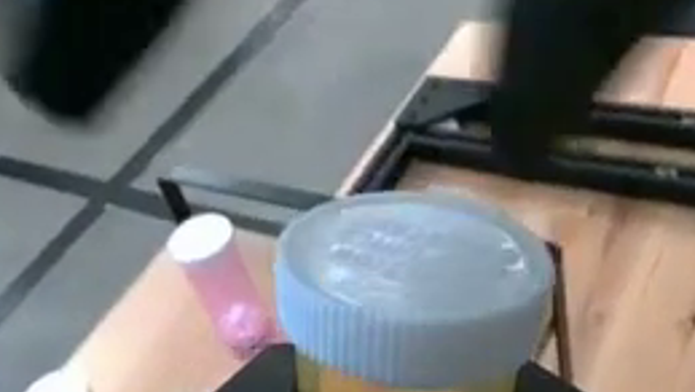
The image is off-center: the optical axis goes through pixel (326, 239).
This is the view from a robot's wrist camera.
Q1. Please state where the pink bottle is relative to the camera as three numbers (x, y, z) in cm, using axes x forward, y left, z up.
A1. 34.1, 4.8, -0.6

